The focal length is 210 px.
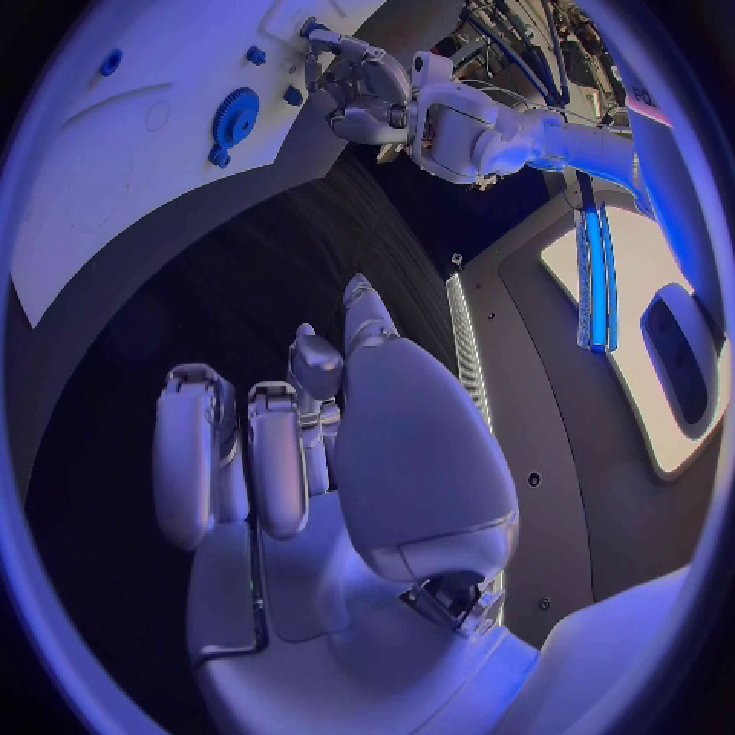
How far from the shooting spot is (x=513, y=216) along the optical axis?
2064mm

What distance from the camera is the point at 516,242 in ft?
6.541
